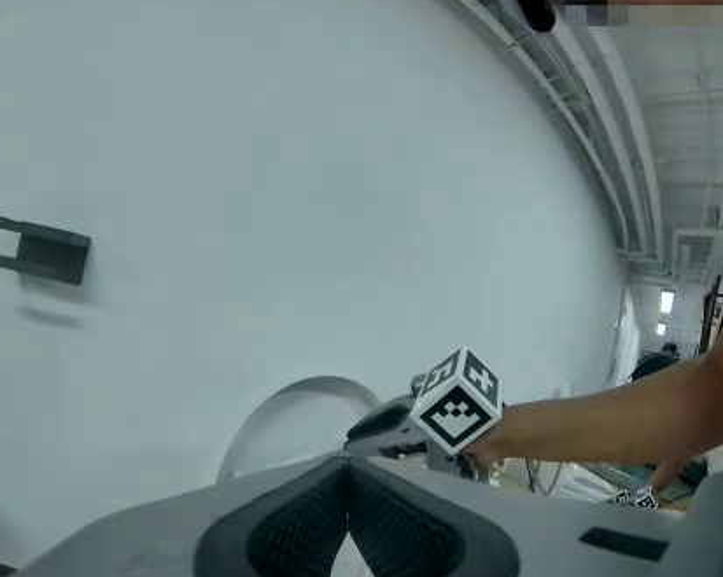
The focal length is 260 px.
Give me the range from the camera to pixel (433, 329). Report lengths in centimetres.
79.7 cm
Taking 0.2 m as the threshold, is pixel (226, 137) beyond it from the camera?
Yes
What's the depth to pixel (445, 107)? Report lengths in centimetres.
81.4 cm
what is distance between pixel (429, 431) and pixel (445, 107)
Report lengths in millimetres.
973 mm
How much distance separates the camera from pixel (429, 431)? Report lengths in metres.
0.245 m
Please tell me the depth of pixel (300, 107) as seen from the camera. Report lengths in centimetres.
57.2 cm
